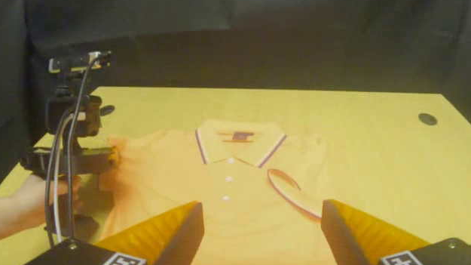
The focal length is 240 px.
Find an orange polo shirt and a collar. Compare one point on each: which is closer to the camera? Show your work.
Orange polo shirt: pixel (279, 257), depth ≈ 23.3 cm
Collar: pixel (270, 136), depth ≈ 43.3 cm
Compare the depths: 23.3 < 43.3
Answer: orange polo shirt
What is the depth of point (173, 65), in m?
0.61
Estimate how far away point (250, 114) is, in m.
0.52
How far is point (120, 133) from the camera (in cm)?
44.5
